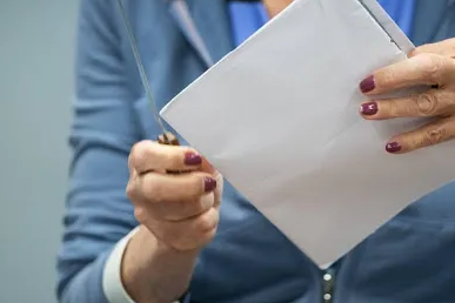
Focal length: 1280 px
The 3D distance between the white shirt cuff at [125, 297] and the jacket pocket at [421, 274] comes to 0.288 m.
The 3D distance between point [423, 86] and the ballot paper at [314, 122] comes to 0.091 m.
The 3D distance between point [33, 47] and point [39, 48] comes to 0.007 m.
